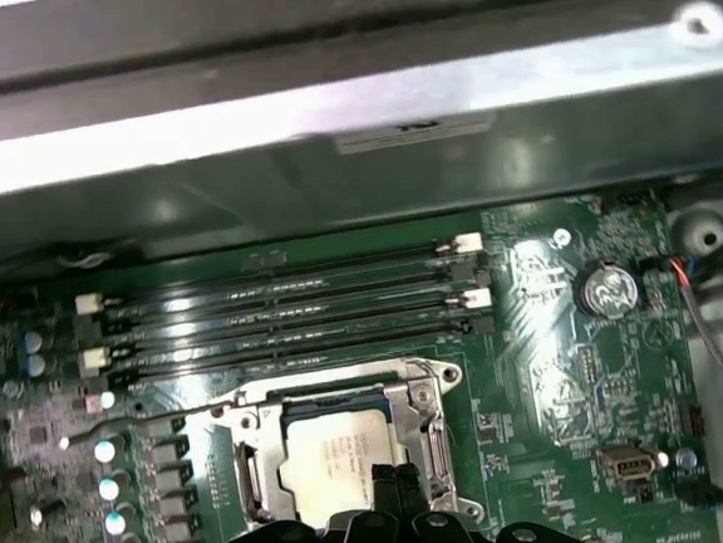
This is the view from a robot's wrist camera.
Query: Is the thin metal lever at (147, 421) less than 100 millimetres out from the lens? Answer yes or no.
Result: no
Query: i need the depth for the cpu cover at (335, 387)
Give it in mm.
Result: It's about 195 millimetres away.
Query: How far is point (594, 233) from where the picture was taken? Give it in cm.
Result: 19.9 centimetres or so.
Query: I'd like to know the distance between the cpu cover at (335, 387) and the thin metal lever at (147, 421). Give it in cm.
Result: roughly 7.5 centimetres
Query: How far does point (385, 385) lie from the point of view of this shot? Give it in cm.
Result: About 19.1 centimetres from the camera.
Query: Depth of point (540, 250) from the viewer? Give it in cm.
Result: About 19.9 centimetres.
